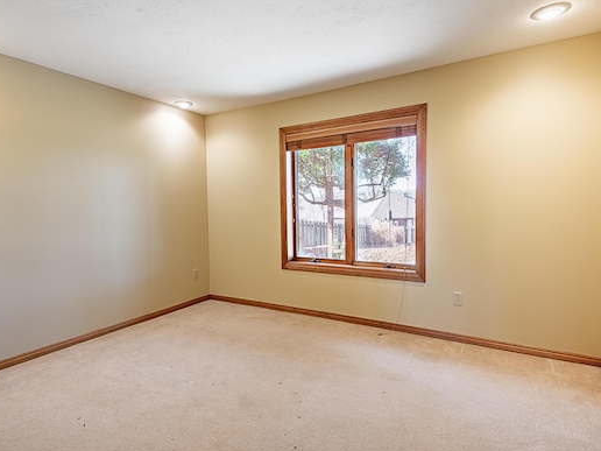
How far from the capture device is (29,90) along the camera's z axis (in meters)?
2.80

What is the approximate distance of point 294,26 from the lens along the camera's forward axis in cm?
242

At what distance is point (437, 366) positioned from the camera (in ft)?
8.91

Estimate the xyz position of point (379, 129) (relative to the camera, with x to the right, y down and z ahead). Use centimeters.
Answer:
(77, -95, 358)

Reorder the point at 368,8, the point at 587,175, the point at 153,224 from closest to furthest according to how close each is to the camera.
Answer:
the point at 368,8, the point at 587,175, the point at 153,224

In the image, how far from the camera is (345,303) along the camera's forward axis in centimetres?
379

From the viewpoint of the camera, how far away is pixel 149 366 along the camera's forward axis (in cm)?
267

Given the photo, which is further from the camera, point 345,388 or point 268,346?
point 268,346

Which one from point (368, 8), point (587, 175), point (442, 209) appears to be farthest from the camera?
point (442, 209)

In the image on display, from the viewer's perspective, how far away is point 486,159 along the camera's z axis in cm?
305

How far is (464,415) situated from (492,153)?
6.69ft

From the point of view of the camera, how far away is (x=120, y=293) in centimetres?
354

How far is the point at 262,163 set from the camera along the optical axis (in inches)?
166

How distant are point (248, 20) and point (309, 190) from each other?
208 centimetres

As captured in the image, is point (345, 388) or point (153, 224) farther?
point (153, 224)

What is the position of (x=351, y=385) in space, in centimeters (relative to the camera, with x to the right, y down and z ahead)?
(34, 108, 241)

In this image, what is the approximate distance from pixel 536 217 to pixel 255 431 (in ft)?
8.53

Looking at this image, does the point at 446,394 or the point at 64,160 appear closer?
the point at 446,394

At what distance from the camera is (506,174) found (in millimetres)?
2976

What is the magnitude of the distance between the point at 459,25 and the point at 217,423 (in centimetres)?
296

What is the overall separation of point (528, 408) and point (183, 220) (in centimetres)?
368

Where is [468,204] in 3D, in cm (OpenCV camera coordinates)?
(145, -18, 313)

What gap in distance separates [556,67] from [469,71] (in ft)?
1.93
